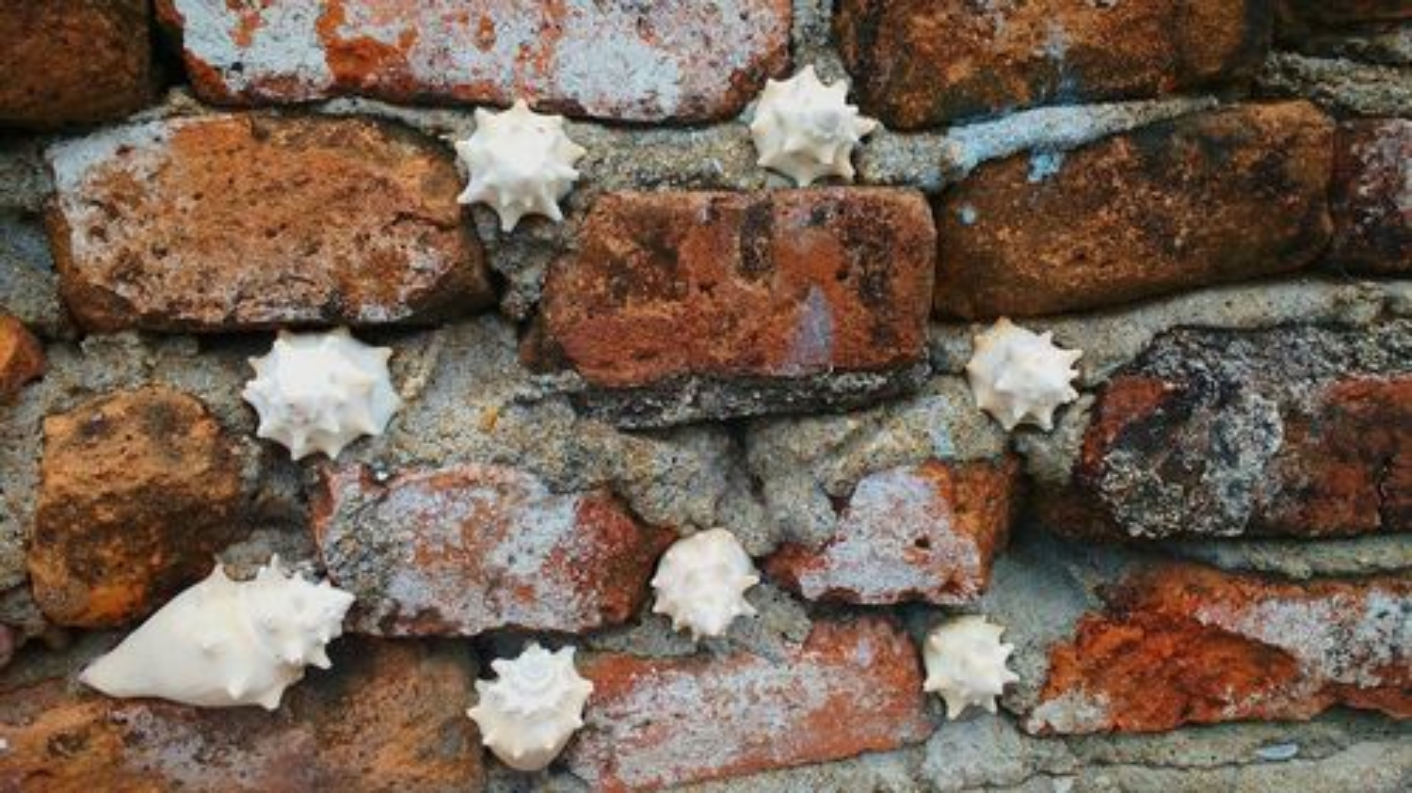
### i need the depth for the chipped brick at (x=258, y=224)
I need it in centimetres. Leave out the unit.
92.9

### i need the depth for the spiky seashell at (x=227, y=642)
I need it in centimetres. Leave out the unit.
93.5

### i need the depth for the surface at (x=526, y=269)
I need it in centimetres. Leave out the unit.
97.2

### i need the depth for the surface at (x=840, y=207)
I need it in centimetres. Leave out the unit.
97.0

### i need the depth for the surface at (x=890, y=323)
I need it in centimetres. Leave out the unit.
98.5

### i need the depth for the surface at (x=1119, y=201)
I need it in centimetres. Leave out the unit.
99.6

